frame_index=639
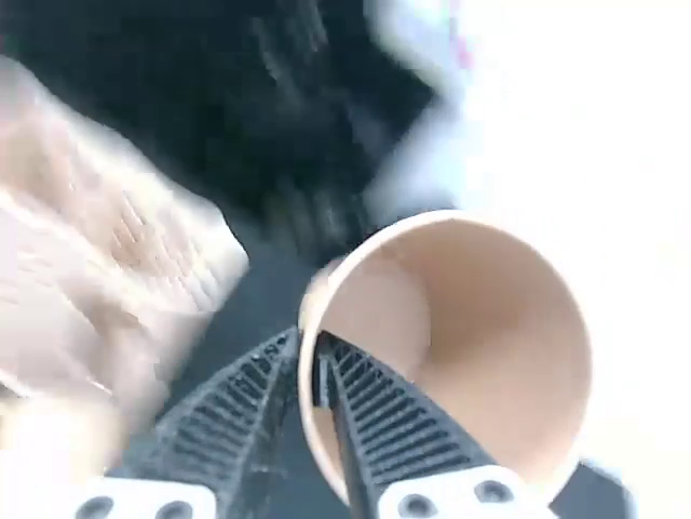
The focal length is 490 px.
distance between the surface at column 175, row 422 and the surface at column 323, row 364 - 4 cm
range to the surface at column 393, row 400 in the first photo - 10 cm
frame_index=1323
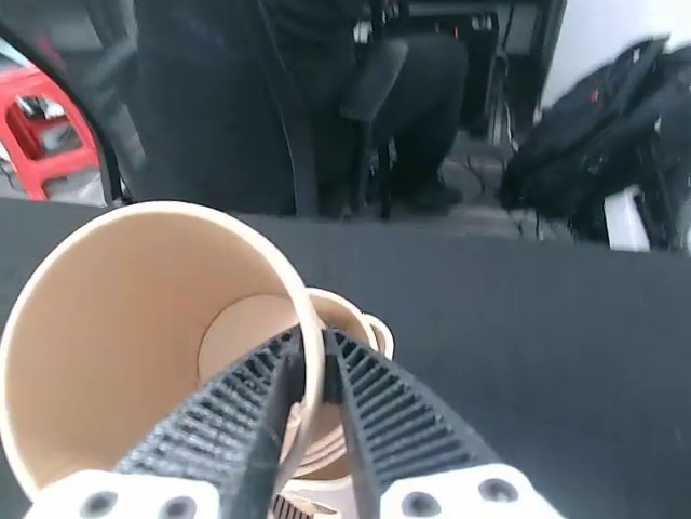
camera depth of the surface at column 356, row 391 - 10 cm
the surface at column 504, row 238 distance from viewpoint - 46 cm
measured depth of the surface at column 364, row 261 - 45 cm
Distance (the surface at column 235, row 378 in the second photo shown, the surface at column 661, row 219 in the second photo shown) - 104 cm
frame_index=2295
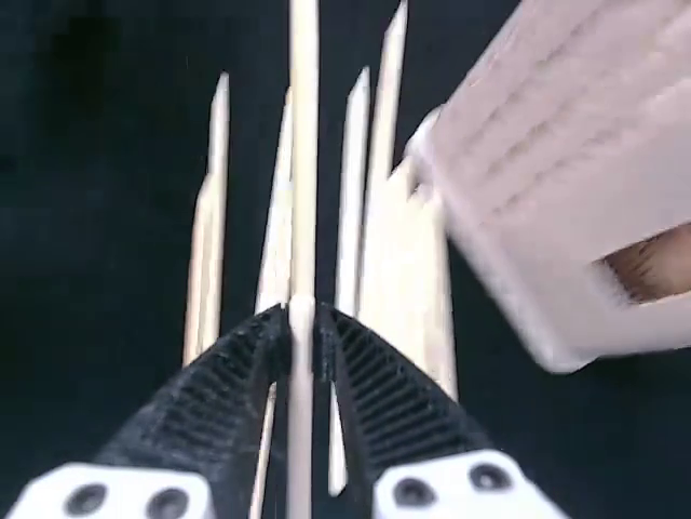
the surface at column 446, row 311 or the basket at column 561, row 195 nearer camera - the basket at column 561, row 195
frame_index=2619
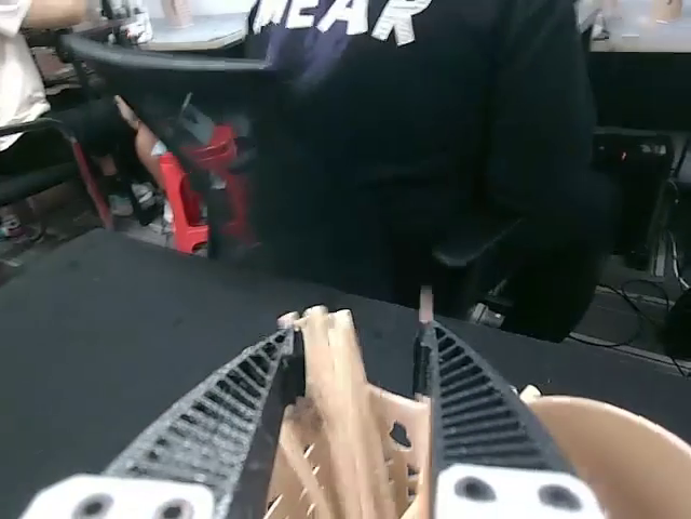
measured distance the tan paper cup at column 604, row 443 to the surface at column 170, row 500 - 16 cm
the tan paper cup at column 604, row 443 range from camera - 18 cm
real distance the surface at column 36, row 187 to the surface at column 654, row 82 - 177 cm
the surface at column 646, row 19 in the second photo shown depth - 127 cm
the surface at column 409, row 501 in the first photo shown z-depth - 8 cm
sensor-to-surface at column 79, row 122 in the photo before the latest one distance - 23 cm
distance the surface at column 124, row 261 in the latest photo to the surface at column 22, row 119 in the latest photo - 110 cm
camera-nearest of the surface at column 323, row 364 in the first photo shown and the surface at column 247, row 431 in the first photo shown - the surface at column 247, row 431 in the first photo shown
